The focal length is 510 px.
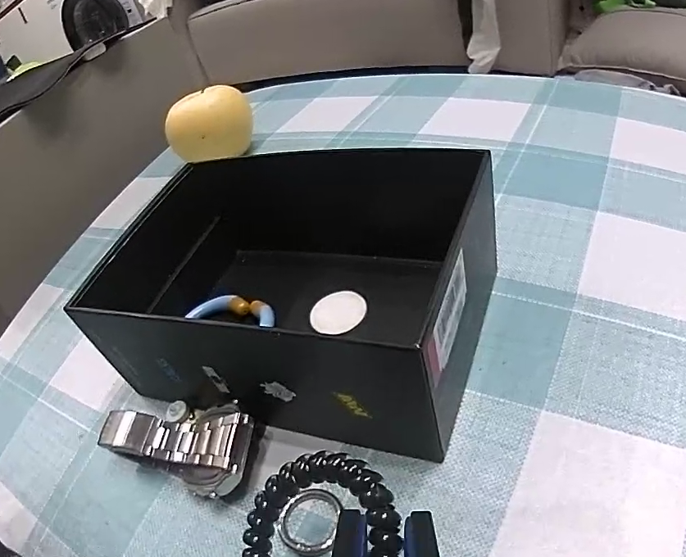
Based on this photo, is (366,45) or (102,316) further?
(366,45)

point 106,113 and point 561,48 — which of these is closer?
point 106,113

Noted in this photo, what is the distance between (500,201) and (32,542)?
33.8 centimetres

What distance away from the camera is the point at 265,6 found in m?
1.38

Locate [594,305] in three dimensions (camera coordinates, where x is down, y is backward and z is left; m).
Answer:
(0.009, -0.227, -0.123)

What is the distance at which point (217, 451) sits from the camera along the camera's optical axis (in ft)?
0.62

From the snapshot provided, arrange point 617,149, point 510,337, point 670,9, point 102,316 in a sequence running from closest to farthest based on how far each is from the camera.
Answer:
1. point 102,316
2. point 510,337
3. point 617,149
4. point 670,9

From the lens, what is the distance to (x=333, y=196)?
10.47 inches

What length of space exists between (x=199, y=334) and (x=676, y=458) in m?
0.19

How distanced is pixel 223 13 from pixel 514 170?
1.47 metres

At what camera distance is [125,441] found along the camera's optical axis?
0.21m

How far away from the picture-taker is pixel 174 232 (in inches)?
10.90

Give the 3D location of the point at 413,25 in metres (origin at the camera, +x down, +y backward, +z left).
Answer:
(-0.704, -1.254, -0.171)

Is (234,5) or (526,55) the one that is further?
(234,5)

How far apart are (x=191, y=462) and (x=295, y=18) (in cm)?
147.2

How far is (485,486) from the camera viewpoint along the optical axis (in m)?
0.17

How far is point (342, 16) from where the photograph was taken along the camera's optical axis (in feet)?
4.34

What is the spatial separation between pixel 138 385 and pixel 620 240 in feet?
0.91

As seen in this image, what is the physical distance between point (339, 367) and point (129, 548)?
5.37 inches

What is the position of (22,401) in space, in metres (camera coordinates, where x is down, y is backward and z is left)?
(0.070, -0.290, 0.223)

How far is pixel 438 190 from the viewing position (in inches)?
9.37

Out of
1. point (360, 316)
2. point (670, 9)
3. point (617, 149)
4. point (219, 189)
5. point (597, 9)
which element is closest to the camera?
point (360, 316)

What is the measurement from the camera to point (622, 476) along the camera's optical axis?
162 millimetres
